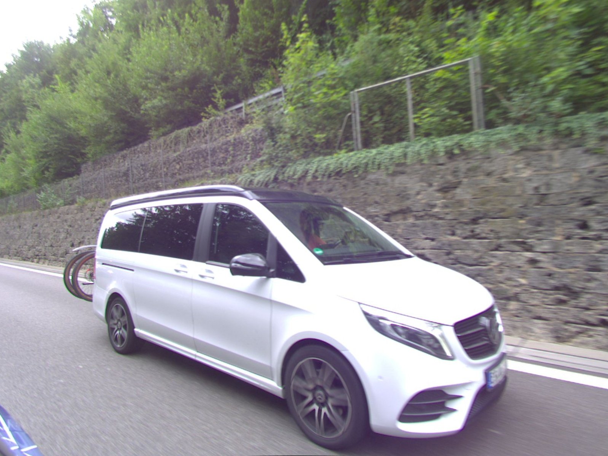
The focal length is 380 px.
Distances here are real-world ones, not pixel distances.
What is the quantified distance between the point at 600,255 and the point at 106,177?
18.8 meters

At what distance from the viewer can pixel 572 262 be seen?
15.8 ft

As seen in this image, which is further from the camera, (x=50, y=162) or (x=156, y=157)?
(x=50, y=162)

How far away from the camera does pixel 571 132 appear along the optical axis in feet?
16.9

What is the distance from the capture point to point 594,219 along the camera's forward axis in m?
4.83

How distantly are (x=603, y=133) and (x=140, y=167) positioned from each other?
15.3m

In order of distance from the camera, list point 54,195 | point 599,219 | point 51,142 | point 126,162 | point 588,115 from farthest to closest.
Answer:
point 51,142, point 54,195, point 126,162, point 588,115, point 599,219

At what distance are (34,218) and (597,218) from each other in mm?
25487

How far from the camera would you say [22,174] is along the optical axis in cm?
2878

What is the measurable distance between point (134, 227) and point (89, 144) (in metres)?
21.9

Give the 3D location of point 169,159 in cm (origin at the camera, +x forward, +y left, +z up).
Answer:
(1428, 512, 253)

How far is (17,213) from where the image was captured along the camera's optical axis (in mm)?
26233

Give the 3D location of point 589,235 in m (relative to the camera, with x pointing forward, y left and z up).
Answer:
(4.72, -3.51, -0.09)

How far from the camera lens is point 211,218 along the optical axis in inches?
214

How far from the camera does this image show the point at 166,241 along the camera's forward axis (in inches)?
161

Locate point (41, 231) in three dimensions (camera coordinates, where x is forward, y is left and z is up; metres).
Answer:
(19.91, 13.95, -0.17)

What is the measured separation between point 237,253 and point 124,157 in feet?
53.8

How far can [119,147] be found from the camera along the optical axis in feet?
61.7

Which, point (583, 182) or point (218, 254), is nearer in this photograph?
point (218, 254)

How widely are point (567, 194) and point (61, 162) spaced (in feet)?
87.8

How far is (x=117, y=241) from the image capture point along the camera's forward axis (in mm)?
4679

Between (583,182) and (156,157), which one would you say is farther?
(156,157)

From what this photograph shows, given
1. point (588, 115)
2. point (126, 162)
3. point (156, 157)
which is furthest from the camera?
point (126, 162)
